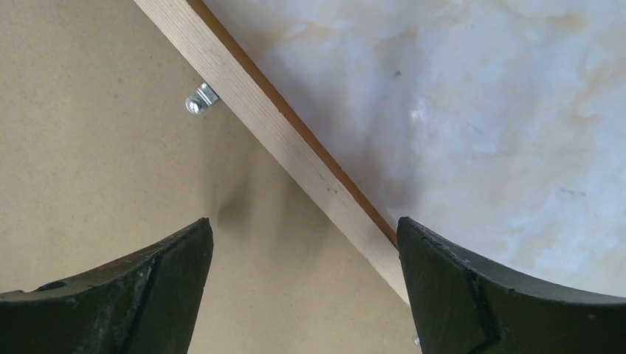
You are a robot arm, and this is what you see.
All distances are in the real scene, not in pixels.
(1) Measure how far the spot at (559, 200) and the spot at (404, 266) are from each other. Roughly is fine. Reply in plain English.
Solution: Around 9cm.
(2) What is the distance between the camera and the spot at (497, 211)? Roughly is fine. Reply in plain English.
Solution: Maybe 16cm.
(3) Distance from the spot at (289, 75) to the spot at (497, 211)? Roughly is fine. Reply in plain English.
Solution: About 12cm, straight-line.
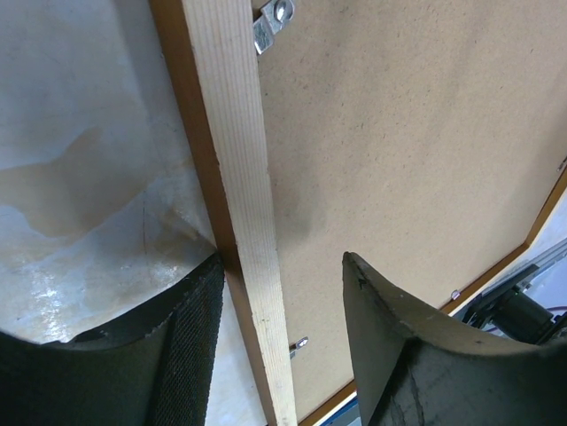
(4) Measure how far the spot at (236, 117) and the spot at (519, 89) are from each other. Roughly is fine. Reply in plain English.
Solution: Around 19cm.
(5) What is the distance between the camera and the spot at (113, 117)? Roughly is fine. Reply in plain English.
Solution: Maybe 10cm.
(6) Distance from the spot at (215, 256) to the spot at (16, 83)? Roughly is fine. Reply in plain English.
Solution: About 8cm, straight-line.
